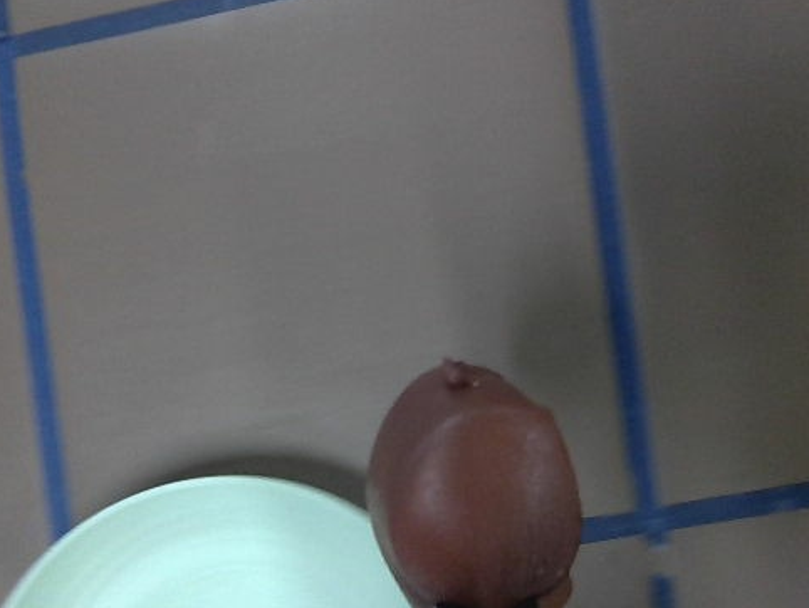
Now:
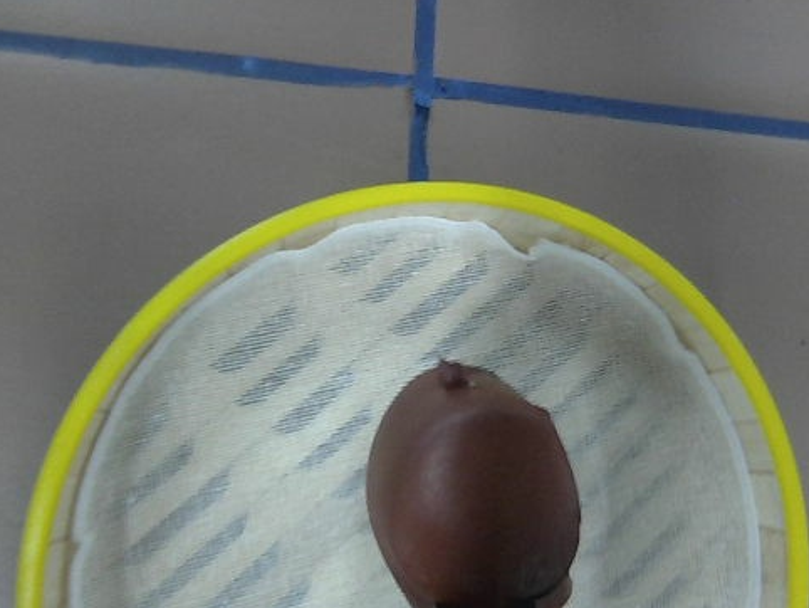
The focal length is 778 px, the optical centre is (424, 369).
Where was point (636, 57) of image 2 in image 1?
out of view
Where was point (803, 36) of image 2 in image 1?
out of view
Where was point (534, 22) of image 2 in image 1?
out of view
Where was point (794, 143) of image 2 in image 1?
out of view
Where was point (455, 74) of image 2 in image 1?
out of view
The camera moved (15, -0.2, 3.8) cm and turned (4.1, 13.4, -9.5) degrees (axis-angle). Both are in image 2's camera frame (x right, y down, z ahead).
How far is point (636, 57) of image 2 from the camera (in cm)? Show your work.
In image 1: out of view, so can't triangulate
Depth by eye: about 38.0 cm
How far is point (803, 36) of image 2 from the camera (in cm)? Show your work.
In image 1: out of view, so can't triangulate
Depth by eye: about 40.4 cm
